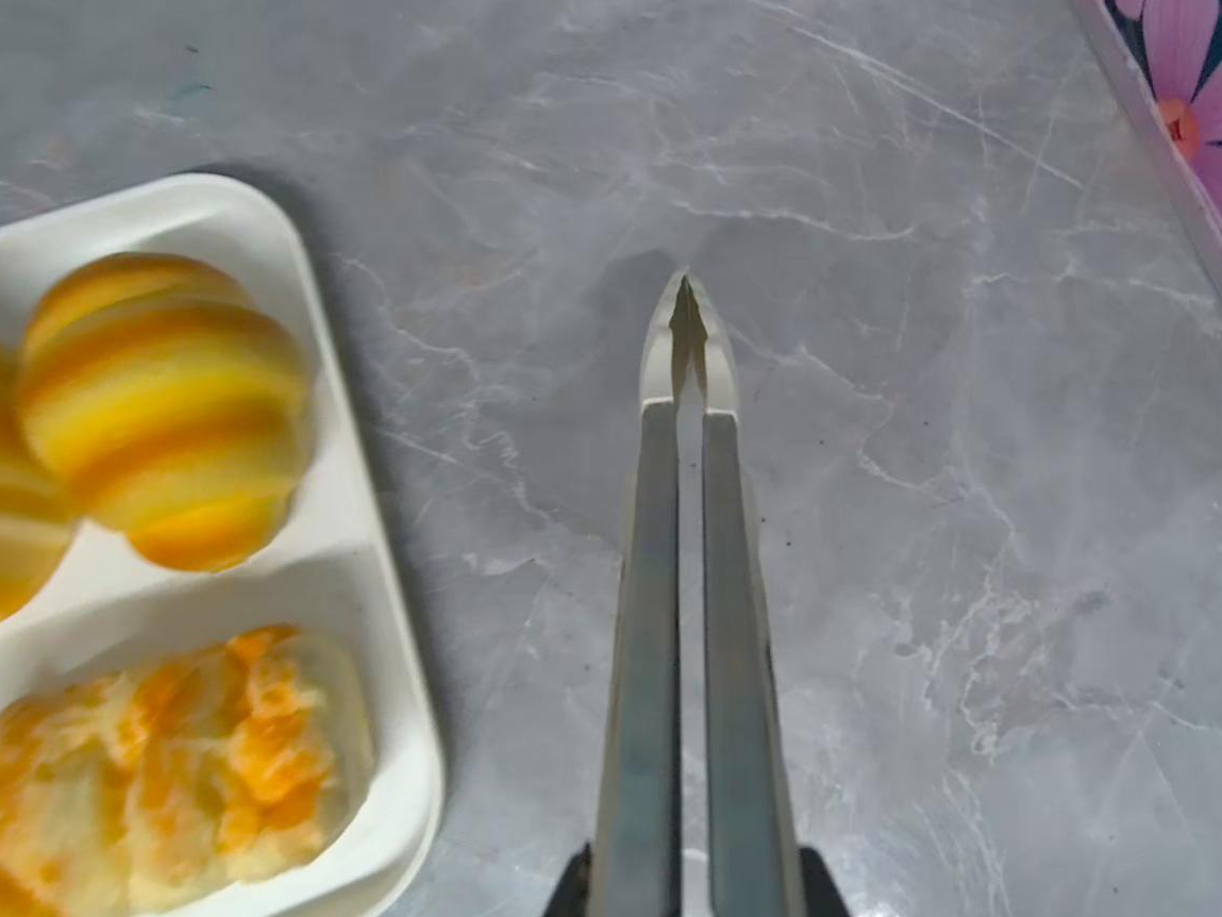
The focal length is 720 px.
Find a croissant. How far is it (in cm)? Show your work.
Location: (170, 780)
Edges: (68, 690), (143, 911)
Apparent size = sqrt((143 - 68)**2 + (911 - 690)**2) = 233 px
Real size ~ 5.3 cm
Depth = focal length * real size / apparent size = 720 * 5.3 / 233 = 16.4 cm
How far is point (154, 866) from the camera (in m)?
0.17
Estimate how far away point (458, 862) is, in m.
0.21
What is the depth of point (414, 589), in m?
0.22
